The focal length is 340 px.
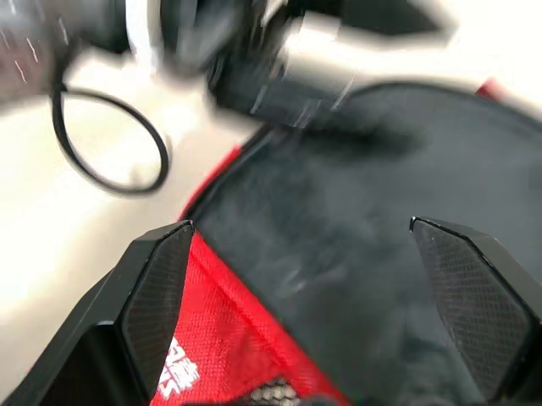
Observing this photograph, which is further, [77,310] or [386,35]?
[386,35]

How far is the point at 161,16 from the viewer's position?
124 millimetres

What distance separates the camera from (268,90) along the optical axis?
138 millimetres

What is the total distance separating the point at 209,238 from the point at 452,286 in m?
0.137

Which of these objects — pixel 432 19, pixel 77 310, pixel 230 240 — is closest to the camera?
pixel 77 310

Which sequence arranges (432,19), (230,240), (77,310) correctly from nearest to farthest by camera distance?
(77,310) → (432,19) → (230,240)

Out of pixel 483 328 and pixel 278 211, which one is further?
pixel 278 211

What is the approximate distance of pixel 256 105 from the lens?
139 mm

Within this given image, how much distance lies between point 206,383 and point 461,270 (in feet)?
0.435

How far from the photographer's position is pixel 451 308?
83mm

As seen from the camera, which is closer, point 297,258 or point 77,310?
point 77,310

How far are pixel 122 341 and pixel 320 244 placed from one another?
0.431 feet

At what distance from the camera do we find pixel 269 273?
0.179 metres

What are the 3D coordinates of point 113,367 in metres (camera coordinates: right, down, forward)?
(-0.029, 0.031, 0.061)

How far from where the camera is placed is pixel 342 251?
17.5cm

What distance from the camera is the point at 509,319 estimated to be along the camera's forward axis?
62mm

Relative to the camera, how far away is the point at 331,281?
0.170 meters

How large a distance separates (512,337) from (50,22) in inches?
7.06

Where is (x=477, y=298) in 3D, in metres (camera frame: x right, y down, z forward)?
(0.046, 0.021, 0.072)

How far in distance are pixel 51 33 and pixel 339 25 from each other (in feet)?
0.397

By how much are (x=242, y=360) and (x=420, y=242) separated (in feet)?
0.343

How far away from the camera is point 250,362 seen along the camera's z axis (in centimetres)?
16.0

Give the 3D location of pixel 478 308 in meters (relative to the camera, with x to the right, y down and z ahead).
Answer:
(0.046, 0.023, 0.072)
